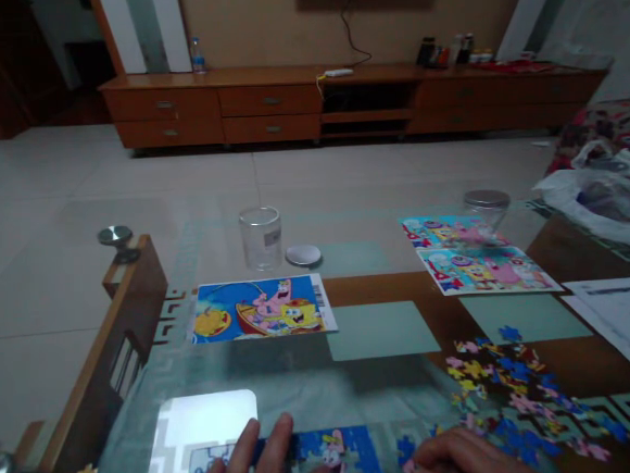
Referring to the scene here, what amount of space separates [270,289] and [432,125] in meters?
1.656

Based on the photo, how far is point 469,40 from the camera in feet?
5.611

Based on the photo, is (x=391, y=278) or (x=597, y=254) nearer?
(x=597, y=254)

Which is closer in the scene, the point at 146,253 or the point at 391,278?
the point at 146,253

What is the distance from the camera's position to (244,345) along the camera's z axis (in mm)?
508

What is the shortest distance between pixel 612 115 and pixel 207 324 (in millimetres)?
1217

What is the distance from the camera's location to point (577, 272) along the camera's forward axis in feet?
2.277

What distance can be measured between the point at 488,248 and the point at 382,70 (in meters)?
1.496

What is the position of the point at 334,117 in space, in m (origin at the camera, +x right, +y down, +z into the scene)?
(0.096, -0.770, 1.576)

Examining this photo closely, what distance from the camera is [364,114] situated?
1577mm

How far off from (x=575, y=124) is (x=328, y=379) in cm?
118.8

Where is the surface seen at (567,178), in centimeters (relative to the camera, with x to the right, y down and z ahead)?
(45.7, -14.4, 64.5)

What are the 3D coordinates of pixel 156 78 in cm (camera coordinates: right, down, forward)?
(-81.5, -106.6, 152.7)

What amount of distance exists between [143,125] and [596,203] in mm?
1620

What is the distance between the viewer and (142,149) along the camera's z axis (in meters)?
1.564

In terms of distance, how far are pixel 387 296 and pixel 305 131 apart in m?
1.139

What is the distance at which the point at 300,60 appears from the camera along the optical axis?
5.215 ft

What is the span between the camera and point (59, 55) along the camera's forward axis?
210.0 centimetres

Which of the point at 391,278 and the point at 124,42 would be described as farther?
the point at 124,42

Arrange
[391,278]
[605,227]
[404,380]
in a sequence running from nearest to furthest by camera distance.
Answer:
[404,380]
[605,227]
[391,278]

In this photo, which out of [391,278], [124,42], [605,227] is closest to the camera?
[605,227]

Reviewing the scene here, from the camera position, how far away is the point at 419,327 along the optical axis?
44.1cm

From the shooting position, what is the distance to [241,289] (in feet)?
1.510
